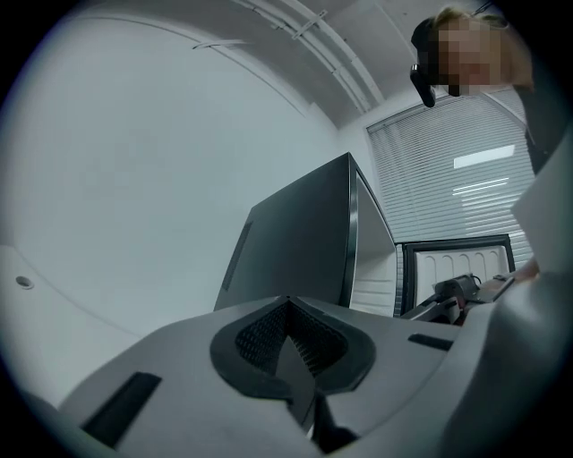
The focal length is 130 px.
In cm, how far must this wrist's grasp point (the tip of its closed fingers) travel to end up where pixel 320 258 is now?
5.3

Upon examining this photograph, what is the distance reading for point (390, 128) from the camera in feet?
2.456

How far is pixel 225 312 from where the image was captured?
73 millimetres

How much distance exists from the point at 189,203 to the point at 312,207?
1.132ft

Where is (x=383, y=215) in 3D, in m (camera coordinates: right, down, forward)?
(0.238, -0.035, 0.286)

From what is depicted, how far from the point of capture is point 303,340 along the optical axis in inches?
3.22

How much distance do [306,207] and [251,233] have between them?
183 mm

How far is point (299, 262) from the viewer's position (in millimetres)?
169

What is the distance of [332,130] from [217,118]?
1148 millimetres

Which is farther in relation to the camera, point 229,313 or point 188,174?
point 188,174

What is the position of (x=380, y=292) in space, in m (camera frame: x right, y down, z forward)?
(0.311, 0.208, 0.365)

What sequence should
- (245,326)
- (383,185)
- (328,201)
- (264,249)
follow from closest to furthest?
(245,326) → (328,201) → (264,249) → (383,185)

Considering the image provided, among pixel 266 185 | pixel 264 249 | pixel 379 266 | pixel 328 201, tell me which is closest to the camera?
pixel 328 201

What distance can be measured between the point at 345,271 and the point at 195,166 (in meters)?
0.477

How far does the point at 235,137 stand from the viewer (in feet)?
1.518

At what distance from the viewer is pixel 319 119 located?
995 millimetres

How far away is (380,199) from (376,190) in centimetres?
5.7

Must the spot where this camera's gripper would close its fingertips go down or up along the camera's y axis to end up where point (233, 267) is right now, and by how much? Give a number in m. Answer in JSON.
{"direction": "down", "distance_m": 0.046}

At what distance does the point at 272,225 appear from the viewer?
26.9cm

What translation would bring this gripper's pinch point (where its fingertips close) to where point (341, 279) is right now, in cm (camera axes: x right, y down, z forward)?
(4.5, -0.6, 0.8)

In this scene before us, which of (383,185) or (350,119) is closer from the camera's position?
(383,185)

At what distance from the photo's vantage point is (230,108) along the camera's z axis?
46.4cm

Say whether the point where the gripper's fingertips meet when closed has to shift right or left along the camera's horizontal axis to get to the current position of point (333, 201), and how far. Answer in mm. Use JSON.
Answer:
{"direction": "right", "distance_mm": 55}

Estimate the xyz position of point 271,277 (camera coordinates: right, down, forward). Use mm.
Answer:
(-21, 73, 197)

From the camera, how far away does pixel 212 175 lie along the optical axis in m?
0.389

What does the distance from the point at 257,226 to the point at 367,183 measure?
259 millimetres

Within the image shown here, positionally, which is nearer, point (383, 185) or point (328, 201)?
point (328, 201)
